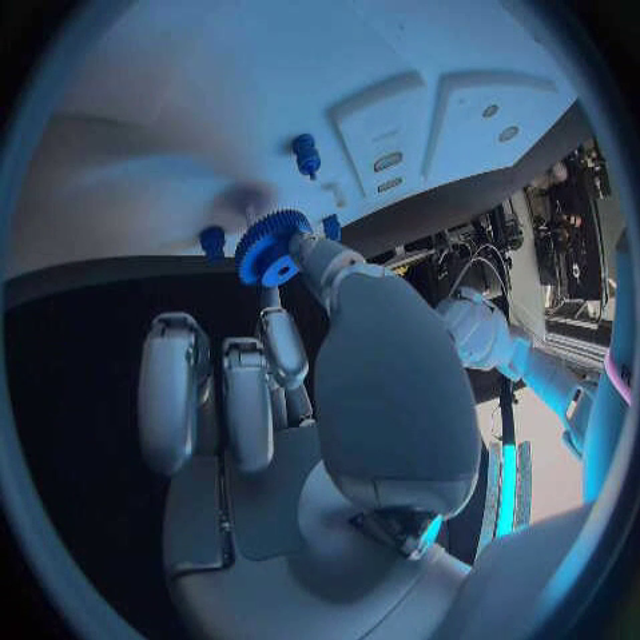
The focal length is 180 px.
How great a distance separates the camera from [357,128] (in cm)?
8.0

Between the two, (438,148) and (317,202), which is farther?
(317,202)

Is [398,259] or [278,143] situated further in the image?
[398,259]

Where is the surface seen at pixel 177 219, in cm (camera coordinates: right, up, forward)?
(-10.3, 5.8, 9.8)

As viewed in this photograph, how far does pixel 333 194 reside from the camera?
155 millimetres

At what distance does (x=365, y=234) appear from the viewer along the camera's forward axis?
314mm

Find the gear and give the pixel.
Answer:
(273, 246)

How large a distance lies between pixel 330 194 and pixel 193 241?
0.431 feet

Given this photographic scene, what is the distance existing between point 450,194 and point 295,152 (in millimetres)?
254

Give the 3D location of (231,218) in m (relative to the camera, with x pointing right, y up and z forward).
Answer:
(-0.074, 0.069, 0.132)

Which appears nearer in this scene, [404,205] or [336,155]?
[336,155]

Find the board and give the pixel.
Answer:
(161, 120)

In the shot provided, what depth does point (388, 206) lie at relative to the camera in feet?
0.700

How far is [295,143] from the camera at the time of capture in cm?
8.5

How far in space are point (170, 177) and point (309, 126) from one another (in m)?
0.080

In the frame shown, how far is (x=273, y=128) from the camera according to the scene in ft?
0.235

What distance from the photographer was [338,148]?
0.100 metres

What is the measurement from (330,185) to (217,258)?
0.111 metres

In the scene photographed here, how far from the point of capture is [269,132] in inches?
2.88
